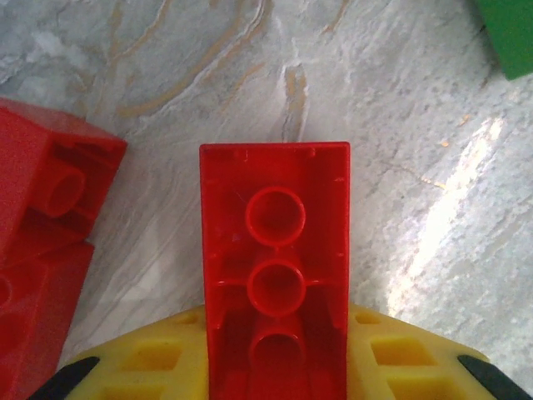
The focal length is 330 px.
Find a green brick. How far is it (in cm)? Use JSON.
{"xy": [508, 18], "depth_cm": 7.5}
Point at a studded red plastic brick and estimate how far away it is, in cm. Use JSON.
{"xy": [60, 162], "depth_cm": 7.1}
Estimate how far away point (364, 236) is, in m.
0.093
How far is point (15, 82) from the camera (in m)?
0.093
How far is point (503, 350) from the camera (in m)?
0.094
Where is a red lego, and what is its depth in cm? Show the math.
Position in the image: (276, 199)
Opposite edges: (204, 271), (348, 271)
Apparent size = 348 - 204 = 144 px
Physical size ≈ 2.9 cm
Distance = focal length * physical size / apparent size = 330 * 2.9 / 144 = 6.6 cm
